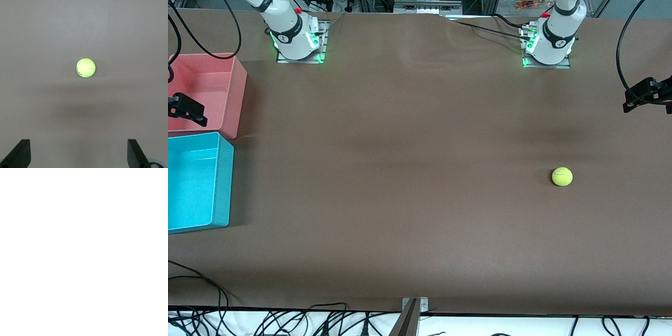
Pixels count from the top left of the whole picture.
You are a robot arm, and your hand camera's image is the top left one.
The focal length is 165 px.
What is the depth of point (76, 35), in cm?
57.3
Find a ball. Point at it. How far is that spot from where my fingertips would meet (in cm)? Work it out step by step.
Where the fingertips would meet: at (79, 141), depth ~ 16.4 cm
Ball: at (86, 68), depth ~ 54.1 cm
Forward = object depth - fingertip depth = 54.1 - 16.4 = 37.7 cm
Right of the fingertips ~ -0.2 cm
Down from the fingertips ~ -10.0 cm
Total distance = sqrt(forward**2 + right**2 + down**2) = sqrt(37.7**2 + (-0.2)**2 + (-10.0)**2) = 39.0 cm
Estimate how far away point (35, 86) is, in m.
0.609
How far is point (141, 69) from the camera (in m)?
0.597
